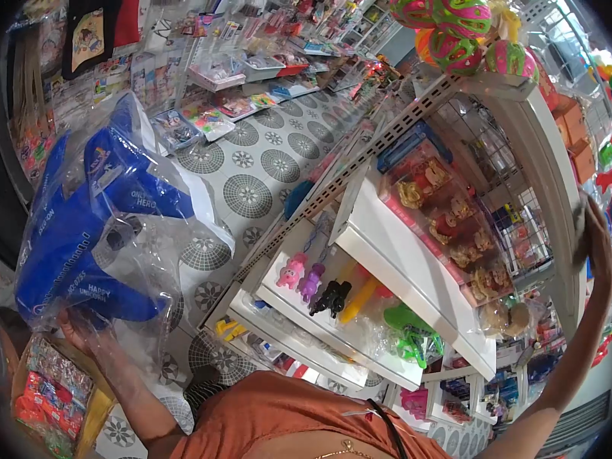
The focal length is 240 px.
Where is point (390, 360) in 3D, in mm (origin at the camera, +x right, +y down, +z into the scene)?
(266, 406, 612)

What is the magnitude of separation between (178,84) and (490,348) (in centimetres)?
208.4

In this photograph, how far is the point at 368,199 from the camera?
1.241 feet

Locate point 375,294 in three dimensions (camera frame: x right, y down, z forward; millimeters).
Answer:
(208, 193, 662)

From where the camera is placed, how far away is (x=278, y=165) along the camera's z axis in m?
1.955

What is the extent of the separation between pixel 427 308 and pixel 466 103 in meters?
0.467

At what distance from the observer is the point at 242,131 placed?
74.37 inches

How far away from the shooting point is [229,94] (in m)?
1.842

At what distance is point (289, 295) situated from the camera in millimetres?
553

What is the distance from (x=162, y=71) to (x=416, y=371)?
1.946 metres

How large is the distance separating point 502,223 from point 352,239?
1.771ft

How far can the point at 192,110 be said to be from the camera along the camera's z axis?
59.55 inches

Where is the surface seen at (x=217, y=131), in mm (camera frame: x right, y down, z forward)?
(-667, -744, 1578)

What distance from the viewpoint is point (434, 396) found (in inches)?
42.56

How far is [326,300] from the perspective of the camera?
0.571 metres

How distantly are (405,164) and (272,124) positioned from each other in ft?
6.736

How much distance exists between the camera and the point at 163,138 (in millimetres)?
1212
